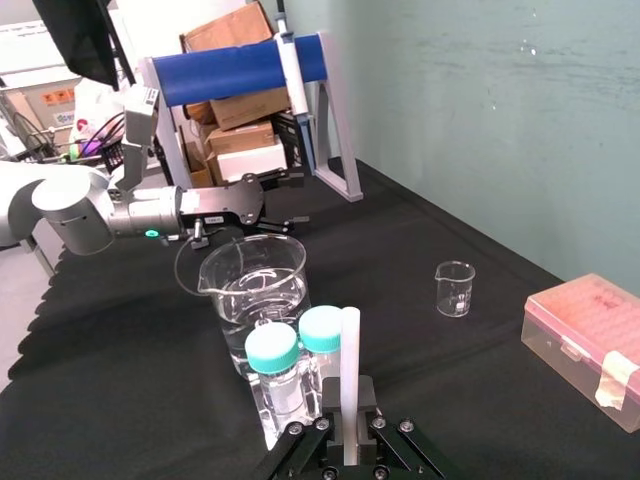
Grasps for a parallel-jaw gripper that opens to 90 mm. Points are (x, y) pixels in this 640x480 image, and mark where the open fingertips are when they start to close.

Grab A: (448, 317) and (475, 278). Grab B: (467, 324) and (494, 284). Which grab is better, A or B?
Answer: A

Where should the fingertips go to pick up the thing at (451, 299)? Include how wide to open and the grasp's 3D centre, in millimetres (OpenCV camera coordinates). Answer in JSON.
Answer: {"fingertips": [[425, 290], [482, 296]], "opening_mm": 60, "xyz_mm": [143, 52, 433]}

